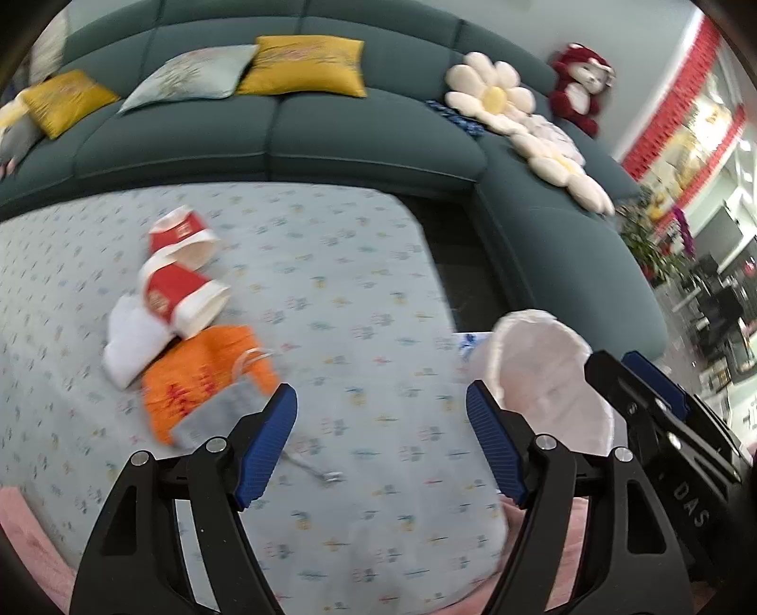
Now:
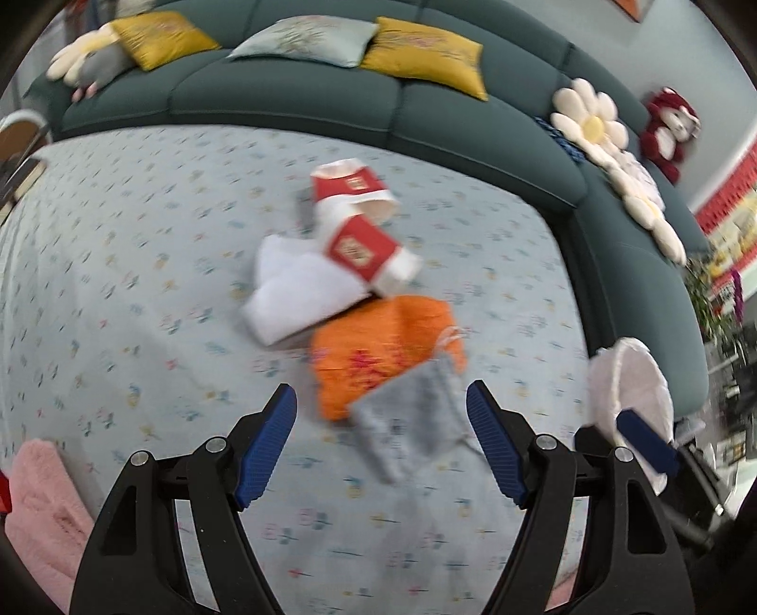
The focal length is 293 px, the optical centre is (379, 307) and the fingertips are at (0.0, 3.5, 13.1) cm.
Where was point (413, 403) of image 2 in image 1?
[221, 424]
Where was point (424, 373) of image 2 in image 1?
[227, 397]
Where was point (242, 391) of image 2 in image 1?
[113, 427]
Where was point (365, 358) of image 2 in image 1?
[176, 390]
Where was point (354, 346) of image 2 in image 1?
[168, 381]
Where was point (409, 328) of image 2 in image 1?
[215, 357]
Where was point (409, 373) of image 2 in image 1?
[214, 399]
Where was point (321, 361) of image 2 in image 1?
[147, 397]
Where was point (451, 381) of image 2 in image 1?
[254, 401]
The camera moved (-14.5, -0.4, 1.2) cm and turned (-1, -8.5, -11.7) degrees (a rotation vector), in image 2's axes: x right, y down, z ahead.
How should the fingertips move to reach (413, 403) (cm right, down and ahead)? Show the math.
In image 1: (221, 424)
Lens distortion: too large to triangulate
Depth: about 21.9 cm
Right of the camera: about 2.6 cm
Down from the camera: about 7.5 cm
From the fingertips = (right, down, depth) - fingertips = (2.6, 7.5, 21.9) - (0.0, 3.5, 13.1) = (2.6, 4.0, 8.8) cm
Would the fingertips close on that exact spot? no
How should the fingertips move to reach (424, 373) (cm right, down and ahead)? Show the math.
In image 1: (227, 397)
Lens distortion: too large to triangulate
Depth: about 22.3 cm
Right of the camera = (x - centre x) * depth / focal length = (424 - 379) * 22.3 / 293 = 3.4 cm
Down from the camera = (y - centre y) * depth / focal length = (373 - 307) * 22.3 / 293 = 5.0 cm
From the fingertips = (right, down, depth) - fingertips = (3.4, 5.0, 22.3) - (0.0, 3.5, 13.1) = (3.4, 1.5, 9.2) cm
Would the fingertips close on that exact spot? no
